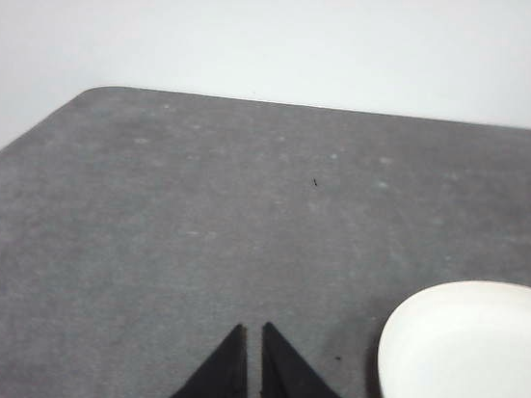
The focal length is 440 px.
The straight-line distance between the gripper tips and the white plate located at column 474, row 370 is 8.4 inches.
